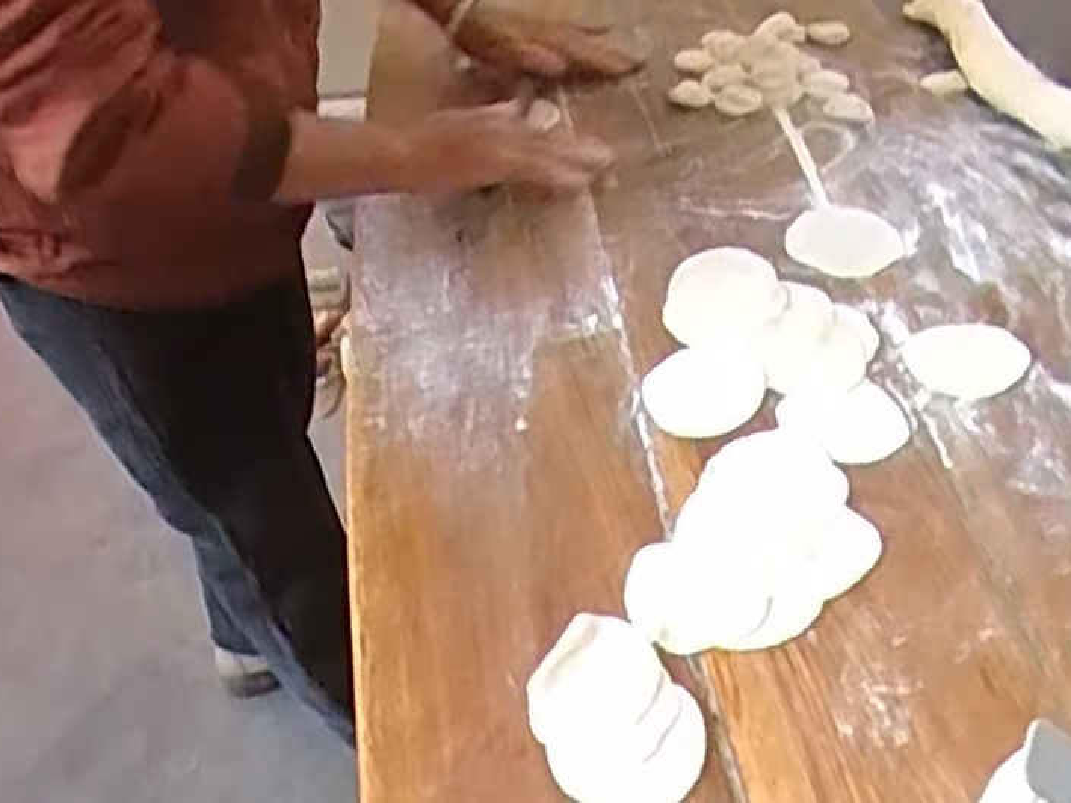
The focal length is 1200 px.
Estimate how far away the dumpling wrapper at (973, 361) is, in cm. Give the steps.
Opposite edges: (904, 364), (1032, 359)
Physical size ~ 8.0 cm
Apparent size = sqrt((1032 - 904)**2 + (364 - 359)**2) = 128 px
Distance = focal length * physical size / apparent size = 1200 * 8.0 / 128 = 75.0 cm
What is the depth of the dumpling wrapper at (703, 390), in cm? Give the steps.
Opposite edges: (640, 390), (766, 390)
Physical size ~ 7.7 cm
Apparent size = 766 - 640 = 126 px
Distance = focal length * physical size / apparent size = 1200 * 7.7 / 126 = 73.3 cm
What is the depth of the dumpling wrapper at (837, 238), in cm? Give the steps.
Opposite edges: (784, 234), (906, 251)
Physical size ~ 8.6 cm
Apparent size = sqrt((906 - 784)**2 + (251 - 234)**2) = 123 px
Distance = focal length * physical size / apparent size = 1200 * 8.6 / 123 = 83.9 cm
